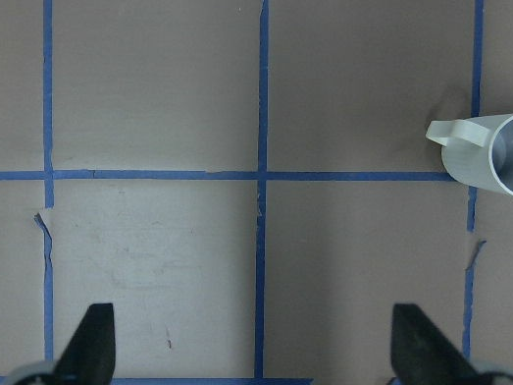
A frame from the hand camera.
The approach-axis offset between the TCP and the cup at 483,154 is 27.2 cm.
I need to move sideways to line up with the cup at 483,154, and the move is 23.7 cm to the right.
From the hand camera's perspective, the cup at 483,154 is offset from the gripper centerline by 2.4 cm up.
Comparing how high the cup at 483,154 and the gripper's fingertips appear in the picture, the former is higher.
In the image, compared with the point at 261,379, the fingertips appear higher.
